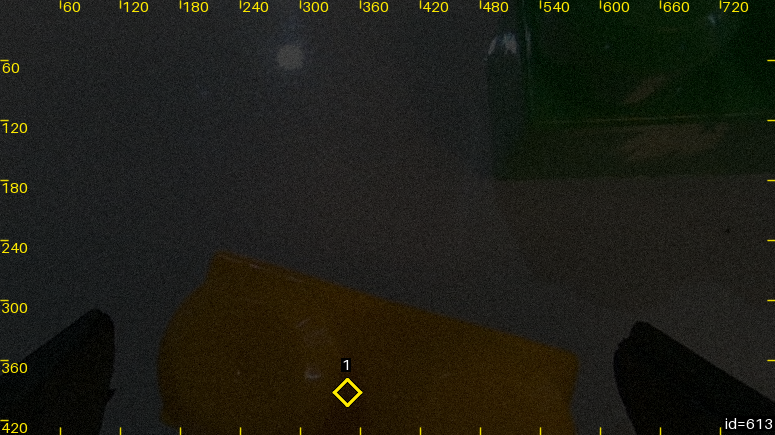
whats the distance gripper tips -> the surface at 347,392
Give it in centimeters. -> 1.1 cm
